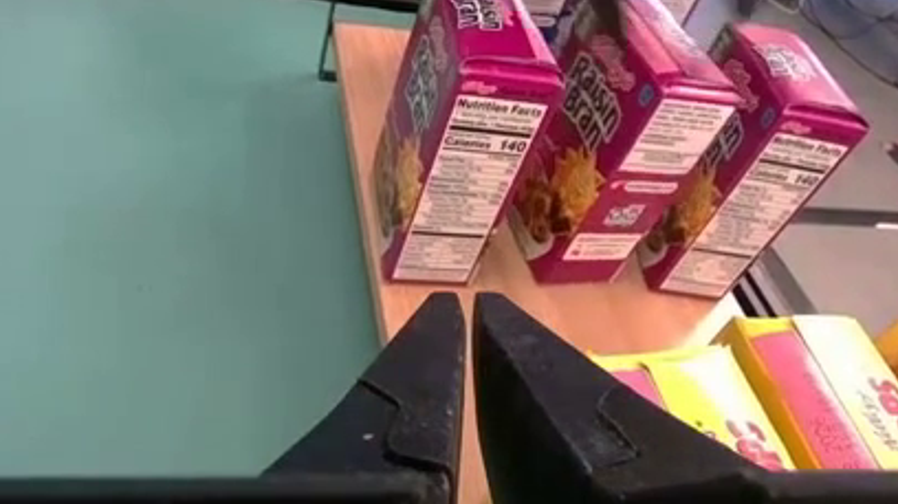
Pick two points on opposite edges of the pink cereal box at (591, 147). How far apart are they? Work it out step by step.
Actual span ≈ 12.7 cm
Endpoints: (523, 249), (676, 23)
Span in pixels = √((676 - 523)² + (249 - 23)²) = 273 px
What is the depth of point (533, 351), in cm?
8.5
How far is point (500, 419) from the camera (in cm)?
8.7
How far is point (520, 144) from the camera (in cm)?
28.1
